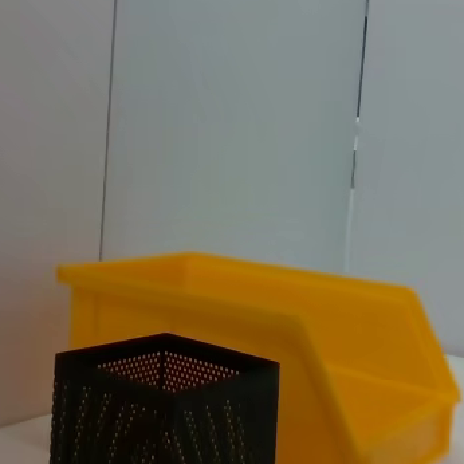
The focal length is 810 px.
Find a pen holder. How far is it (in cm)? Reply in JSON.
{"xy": [162, 427], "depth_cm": 31.0}
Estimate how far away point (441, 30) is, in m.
0.858
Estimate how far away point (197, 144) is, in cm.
70.2
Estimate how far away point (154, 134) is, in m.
0.658
